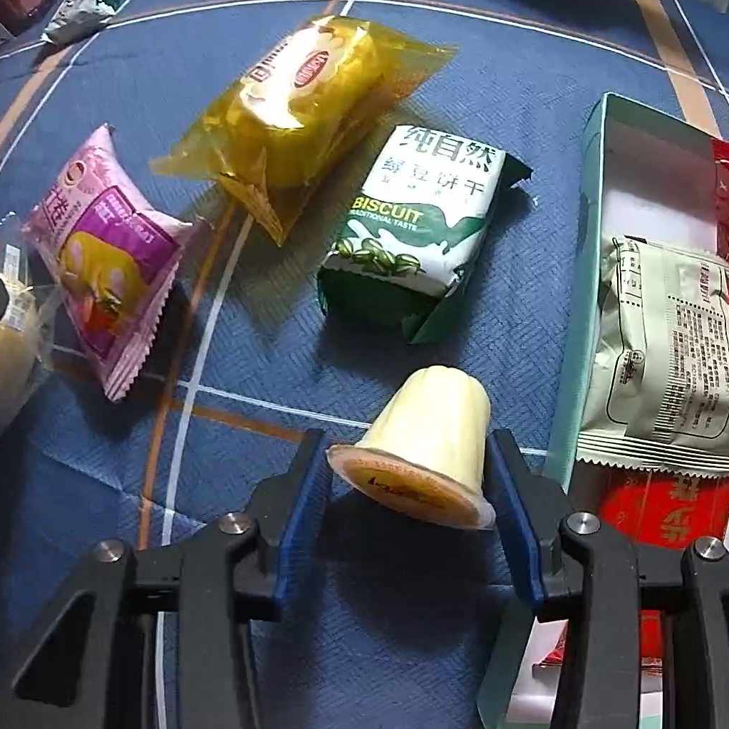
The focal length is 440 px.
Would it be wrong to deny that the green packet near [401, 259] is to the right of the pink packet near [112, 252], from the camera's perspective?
yes
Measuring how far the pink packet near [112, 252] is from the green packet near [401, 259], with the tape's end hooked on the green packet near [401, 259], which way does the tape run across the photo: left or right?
left
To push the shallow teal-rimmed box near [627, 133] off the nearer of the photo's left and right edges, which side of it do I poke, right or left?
left
